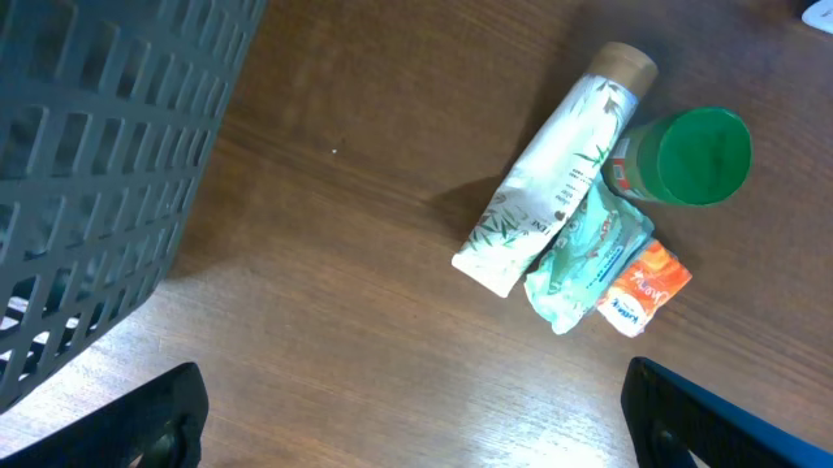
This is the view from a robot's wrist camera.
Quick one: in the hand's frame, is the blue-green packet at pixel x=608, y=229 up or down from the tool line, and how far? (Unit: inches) 2.7 inches down
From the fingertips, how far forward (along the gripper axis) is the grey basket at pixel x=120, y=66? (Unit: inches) around 4.5 inches
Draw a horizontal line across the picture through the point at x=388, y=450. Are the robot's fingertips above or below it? above
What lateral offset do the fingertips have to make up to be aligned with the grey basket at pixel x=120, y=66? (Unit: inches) 4.8 inches left
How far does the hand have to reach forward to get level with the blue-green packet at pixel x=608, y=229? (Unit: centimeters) around 22.8 centimeters
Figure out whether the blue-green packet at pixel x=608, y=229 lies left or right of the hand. right
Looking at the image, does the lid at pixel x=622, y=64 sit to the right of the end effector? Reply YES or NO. YES
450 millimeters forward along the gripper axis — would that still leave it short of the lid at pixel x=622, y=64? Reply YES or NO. NO
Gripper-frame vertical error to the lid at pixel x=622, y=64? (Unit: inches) 1.9 inches up
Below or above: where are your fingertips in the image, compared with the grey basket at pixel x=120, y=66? below
